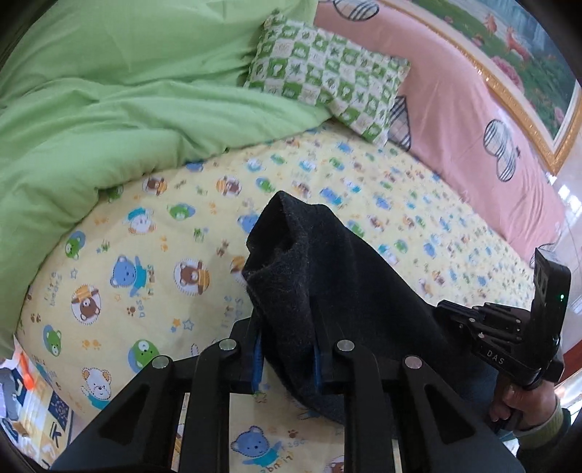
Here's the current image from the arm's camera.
Query: Can you measure the point at (344,179) to the point at (403,201), in cm?
Result: 14.1 cm.
Query: Is the point at (291,142) further back in the scene than the point at (116,342)?
Result: Yes.
Query: Let me know the depth of the point at (346,214). (in cm)
Result: 30.9 cm.
Query: How distant is the point at (291,142) from the point at (193,324), in cm?
Result: 35.2 cm.
Query: Hey, which is nearer the camera, the point at (353,148) or the point at (193,324)?
Result: The point at (193,324).
Query: What's the depth to the point at (344,179), in cm?
Result: 35.8 cm.
